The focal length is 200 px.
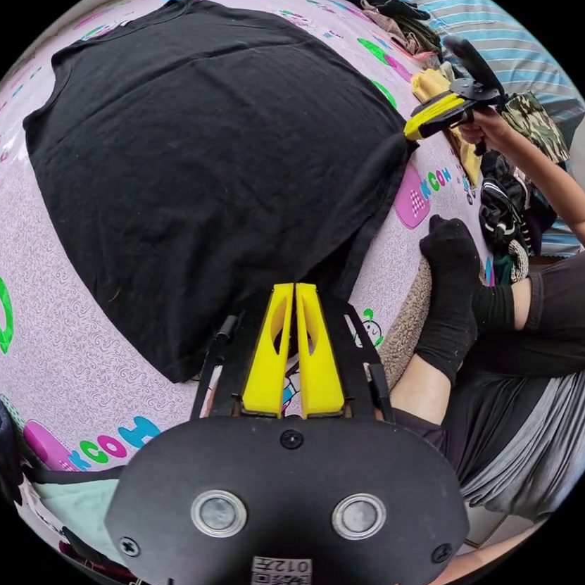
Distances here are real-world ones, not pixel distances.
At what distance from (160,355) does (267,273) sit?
132mm

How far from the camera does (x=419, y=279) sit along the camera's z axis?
283mm

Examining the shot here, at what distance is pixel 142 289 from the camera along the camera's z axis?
0.498ft

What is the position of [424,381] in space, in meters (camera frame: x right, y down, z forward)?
(0.193, 0.130, 0.238)

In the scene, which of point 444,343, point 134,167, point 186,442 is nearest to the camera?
point 186,442

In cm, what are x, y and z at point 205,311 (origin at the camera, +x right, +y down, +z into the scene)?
(-7.9, 1.7, 16.9)

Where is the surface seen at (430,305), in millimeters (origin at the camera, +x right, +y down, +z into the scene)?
(239, 24, 298)

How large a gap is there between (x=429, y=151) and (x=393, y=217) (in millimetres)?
276

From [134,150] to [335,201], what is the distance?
0.238m

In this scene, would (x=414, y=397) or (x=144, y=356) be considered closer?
(x=144, y=356)

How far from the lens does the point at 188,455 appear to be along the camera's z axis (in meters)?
0.040

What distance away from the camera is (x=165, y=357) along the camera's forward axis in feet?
0.521

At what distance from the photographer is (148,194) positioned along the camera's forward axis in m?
0.147

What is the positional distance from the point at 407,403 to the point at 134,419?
0.344 meters

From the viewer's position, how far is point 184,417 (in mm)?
174

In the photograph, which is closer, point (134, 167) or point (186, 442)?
point (186, 442)

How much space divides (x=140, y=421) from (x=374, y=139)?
504 millimetres

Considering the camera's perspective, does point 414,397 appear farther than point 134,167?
Yes

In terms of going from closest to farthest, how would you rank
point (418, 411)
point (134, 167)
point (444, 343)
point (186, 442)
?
point (186, 442) < point (134, 167) < point (418, 411) < point (444, 343)

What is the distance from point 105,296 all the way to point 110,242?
0.170 ft

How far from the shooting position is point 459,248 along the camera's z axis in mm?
225

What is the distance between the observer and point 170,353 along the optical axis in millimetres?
159

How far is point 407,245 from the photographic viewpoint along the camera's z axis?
28.6 centimetres
